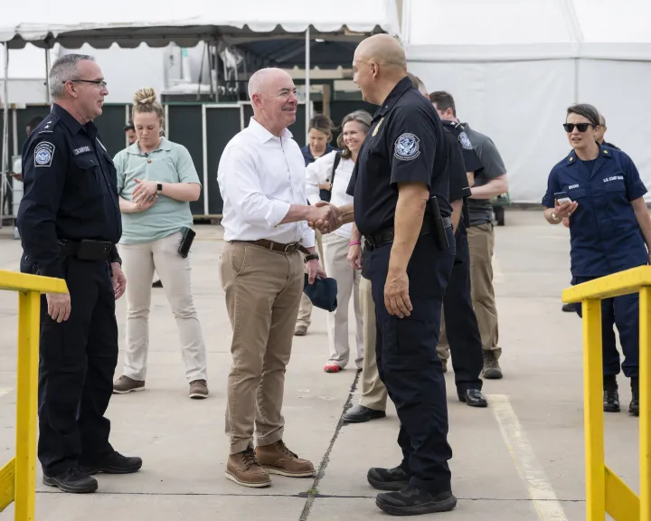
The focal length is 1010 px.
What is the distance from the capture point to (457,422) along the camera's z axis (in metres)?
5.90

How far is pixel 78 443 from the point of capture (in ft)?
15.7

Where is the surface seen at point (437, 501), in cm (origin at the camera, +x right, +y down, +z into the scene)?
(49, 106, 441)

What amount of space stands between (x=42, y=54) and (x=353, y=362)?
16.1 m

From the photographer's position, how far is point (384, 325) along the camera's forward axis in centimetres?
448

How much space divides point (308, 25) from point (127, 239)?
32.1ft

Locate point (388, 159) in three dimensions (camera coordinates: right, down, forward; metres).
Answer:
(0.28, -0.44, 4.41)

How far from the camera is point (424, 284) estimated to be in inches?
174

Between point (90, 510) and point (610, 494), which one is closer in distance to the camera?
point (610, 494)

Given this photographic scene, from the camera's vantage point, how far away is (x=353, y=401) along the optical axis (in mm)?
6473

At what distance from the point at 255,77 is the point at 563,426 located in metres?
2.72

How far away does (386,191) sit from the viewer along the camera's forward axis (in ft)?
14.6

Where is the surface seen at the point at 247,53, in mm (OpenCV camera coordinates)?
(-1828, -4828, 23500)

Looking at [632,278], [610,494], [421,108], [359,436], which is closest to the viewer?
[632,278]

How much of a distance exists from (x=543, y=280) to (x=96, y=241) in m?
8.09

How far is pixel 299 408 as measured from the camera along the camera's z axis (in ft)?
20.7

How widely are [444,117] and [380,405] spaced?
1.97m

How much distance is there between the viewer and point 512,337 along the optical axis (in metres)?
8.72

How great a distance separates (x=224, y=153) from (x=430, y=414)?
160 cm

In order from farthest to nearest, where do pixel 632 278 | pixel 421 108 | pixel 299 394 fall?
pixel 299 394, pixel 421 108, pixel 632 278

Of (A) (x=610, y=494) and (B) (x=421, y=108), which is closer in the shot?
(A) (x=610, y=494)

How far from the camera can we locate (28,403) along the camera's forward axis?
132 inches

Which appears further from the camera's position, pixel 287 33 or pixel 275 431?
pixel 287 33
